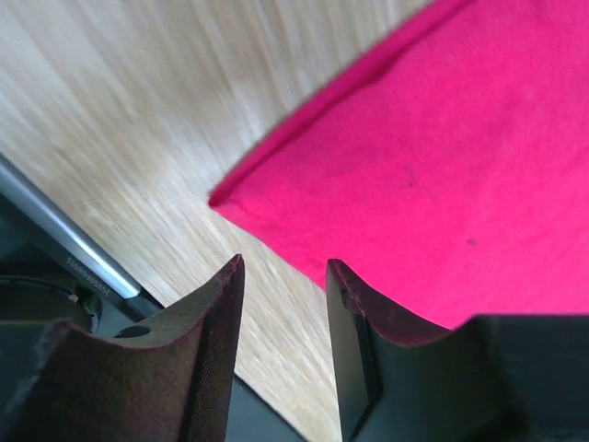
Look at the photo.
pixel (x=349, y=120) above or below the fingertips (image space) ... above
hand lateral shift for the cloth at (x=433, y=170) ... 78 millimeters to the right
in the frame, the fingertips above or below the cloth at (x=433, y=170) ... below
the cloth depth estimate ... 194 millimeters
